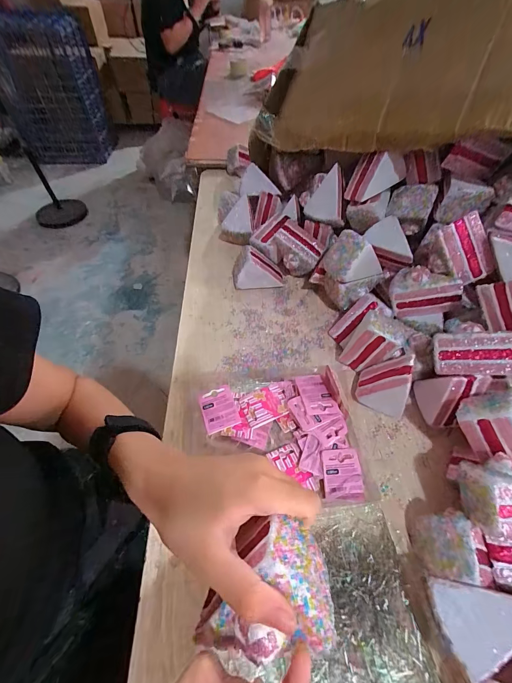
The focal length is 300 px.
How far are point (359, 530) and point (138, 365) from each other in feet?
3.812

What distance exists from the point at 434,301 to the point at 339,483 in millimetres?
278

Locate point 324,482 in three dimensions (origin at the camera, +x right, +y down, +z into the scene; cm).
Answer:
(7.8, 16.0, 33.6)

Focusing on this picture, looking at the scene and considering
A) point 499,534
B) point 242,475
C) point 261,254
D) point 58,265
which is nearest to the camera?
point 242,475

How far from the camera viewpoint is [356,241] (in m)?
0.423

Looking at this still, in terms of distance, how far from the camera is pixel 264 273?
20.20 inches

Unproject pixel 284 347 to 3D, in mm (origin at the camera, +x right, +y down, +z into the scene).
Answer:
(45, 10, 463)

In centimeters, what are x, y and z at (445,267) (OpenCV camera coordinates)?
(25.8, -10.1, 40.4)

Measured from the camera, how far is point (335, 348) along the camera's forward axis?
0.466 m

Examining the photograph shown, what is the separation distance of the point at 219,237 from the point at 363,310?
352 millimetres

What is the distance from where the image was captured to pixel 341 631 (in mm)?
276

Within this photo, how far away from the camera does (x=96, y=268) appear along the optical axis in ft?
5.541

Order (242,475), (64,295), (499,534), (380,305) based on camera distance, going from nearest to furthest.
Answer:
(242,475) < (499,534) < (380,305) < (64,295)

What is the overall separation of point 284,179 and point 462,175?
1.013 ft

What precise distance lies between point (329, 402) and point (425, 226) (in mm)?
326

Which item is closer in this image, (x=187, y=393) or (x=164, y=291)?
(x=187, y=393)

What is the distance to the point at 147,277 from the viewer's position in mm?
1631

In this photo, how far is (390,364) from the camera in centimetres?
37.8

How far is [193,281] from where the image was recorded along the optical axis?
559mm

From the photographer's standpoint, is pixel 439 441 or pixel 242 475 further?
pixel 439 441

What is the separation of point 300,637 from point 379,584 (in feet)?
0.564

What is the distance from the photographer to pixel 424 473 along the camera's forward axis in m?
0.363
